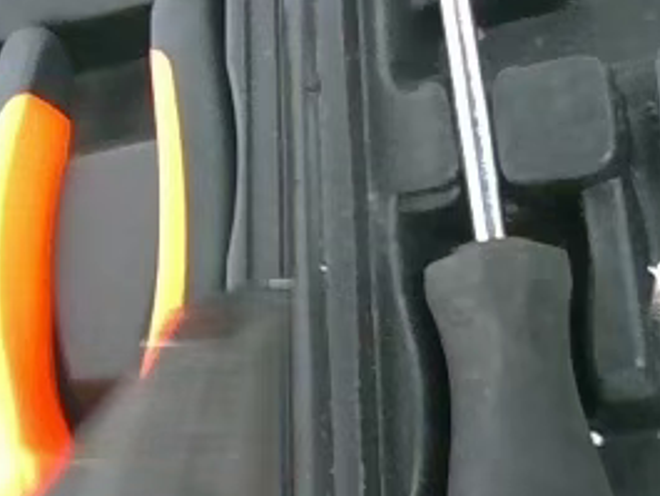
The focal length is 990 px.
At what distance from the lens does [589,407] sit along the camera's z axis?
13.0 centimetres

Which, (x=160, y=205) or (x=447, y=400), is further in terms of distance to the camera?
(x=160, y=205)

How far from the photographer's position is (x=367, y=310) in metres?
0.14

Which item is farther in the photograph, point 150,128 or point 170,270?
point 150,128

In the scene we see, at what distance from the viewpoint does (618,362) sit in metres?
0.13

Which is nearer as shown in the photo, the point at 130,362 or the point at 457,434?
the point at 457,434

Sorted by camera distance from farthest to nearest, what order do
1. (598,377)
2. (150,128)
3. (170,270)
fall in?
(150,128) → (170,270) → (598,377)

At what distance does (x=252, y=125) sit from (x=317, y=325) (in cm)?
3.4

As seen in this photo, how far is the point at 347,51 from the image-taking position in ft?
0.50

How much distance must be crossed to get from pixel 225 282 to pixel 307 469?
3.1 cm

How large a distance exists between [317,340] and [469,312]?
0.070 ft

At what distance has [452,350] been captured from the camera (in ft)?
0.44

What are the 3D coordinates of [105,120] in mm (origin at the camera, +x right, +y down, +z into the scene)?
(-41, -24, 187)

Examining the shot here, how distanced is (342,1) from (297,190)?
0.03 meters

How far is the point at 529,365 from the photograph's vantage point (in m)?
0.13

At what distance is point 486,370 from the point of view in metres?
0.13

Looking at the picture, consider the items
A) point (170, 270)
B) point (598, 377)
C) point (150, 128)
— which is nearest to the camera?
point (598, 377)

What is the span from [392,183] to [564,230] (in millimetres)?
26

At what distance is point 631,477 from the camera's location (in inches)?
5.06

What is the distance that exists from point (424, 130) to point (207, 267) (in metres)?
0.04

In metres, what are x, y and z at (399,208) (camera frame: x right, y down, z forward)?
(0.010, -0.006, 0.145)

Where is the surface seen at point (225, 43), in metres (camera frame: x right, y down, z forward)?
(-0.017, -0.034, 0.165)

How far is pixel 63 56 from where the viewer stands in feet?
0.62
